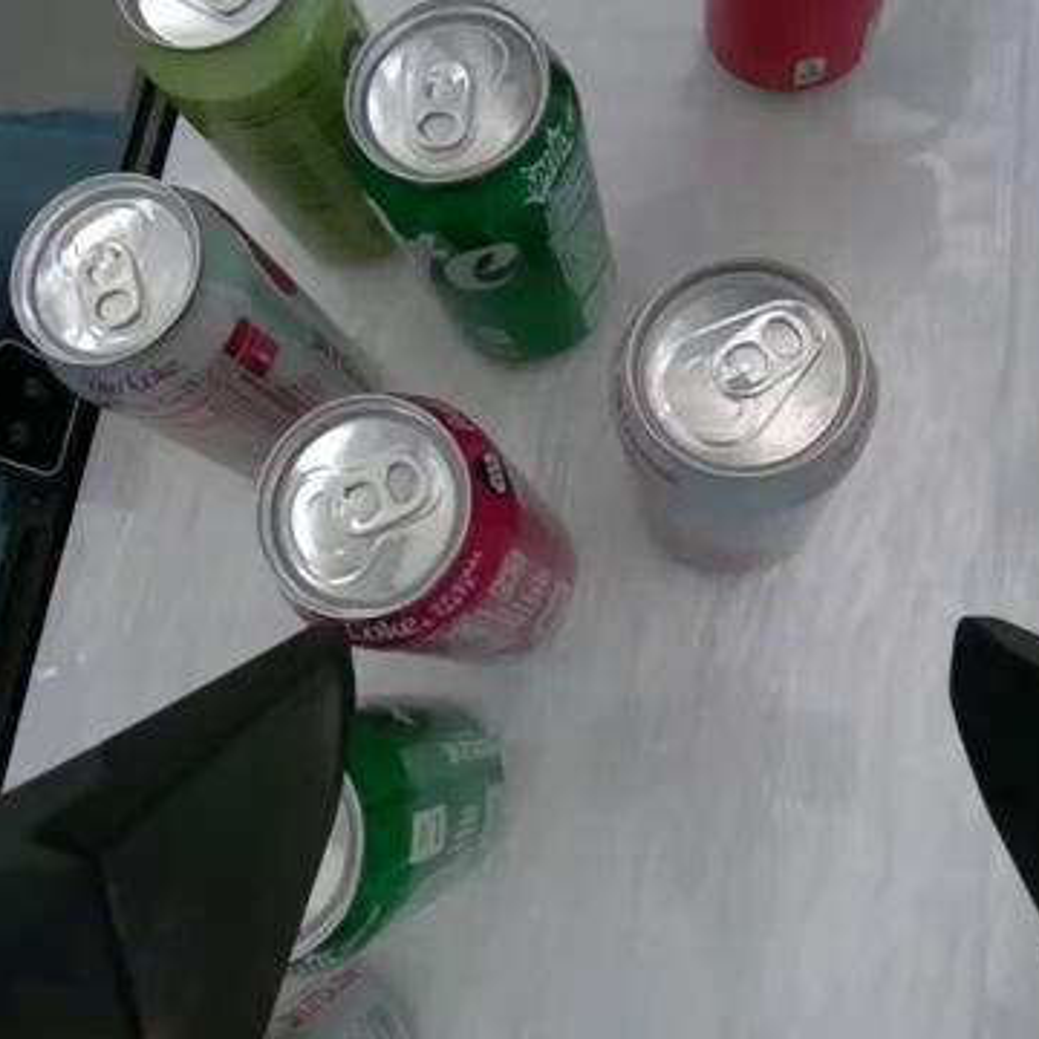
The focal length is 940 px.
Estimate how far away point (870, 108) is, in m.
0.362
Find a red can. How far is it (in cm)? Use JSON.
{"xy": [411, 532], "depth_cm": 22.2}
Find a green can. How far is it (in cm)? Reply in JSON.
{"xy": [468, 128], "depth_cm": 24.1}
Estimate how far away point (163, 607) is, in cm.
36.0
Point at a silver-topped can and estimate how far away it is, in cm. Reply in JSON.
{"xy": [743, 370], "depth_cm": 21.9}
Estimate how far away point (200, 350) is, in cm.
24.8
